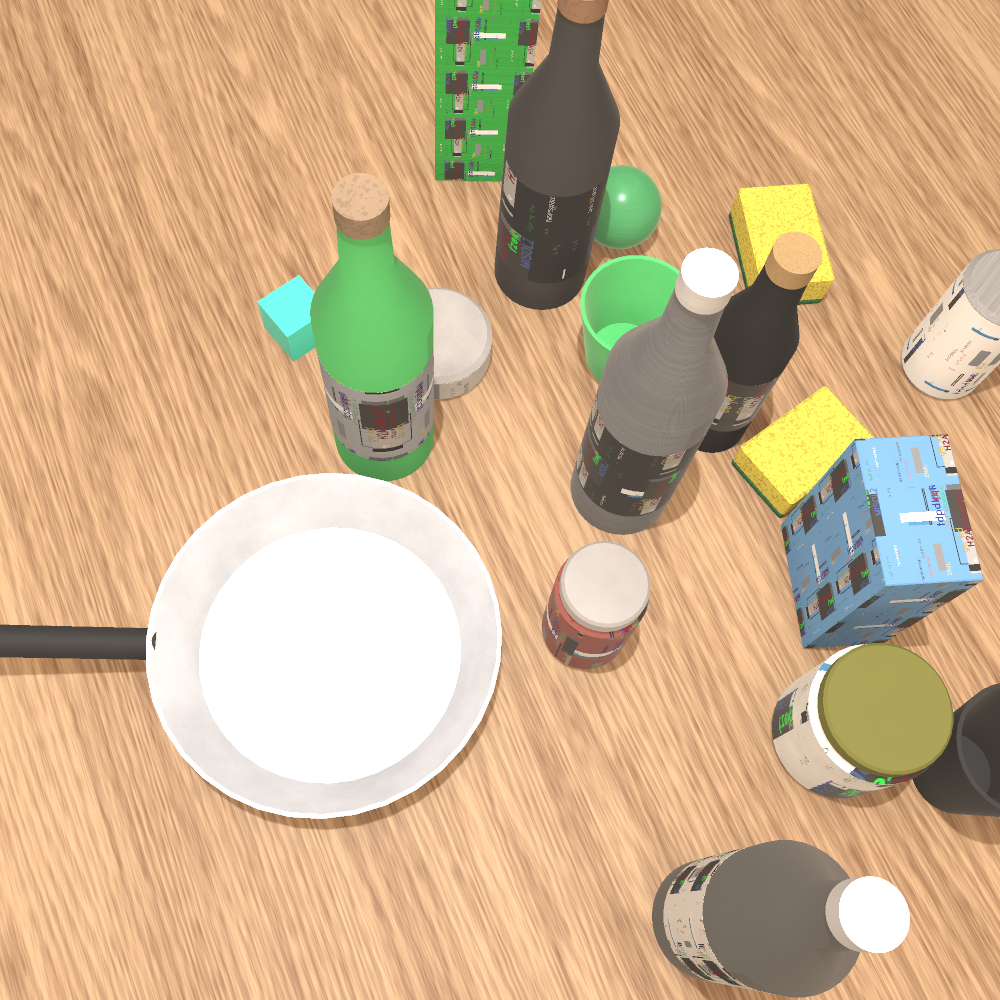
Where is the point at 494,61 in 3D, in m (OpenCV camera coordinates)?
(-0.004, -0.324, 0.815)

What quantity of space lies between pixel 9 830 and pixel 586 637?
15.98 inches

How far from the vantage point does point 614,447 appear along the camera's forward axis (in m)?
0.710

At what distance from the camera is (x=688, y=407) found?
0.651m

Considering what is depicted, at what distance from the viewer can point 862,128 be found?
3.247 ft

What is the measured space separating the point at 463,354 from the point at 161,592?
0.928ft

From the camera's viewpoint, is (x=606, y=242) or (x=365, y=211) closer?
(x=365, y=211)

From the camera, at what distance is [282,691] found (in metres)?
0.776

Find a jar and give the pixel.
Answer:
[862, 721]

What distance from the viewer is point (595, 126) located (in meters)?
0.718

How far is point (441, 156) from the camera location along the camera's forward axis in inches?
36.00

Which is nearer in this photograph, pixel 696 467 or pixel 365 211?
pixel 365 211

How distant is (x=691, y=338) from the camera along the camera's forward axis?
60.4cm

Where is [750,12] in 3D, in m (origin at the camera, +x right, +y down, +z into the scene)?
(0.234, -0.455, 1.032)

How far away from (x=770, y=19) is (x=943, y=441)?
52.9cm

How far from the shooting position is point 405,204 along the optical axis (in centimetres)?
93.4

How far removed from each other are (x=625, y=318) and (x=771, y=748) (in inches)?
13.92

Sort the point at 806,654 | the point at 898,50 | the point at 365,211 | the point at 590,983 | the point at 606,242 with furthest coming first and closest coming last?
the point at 898,50
the point at 606,242
the point at 806,654
the point at 590,983
the point at 365,211
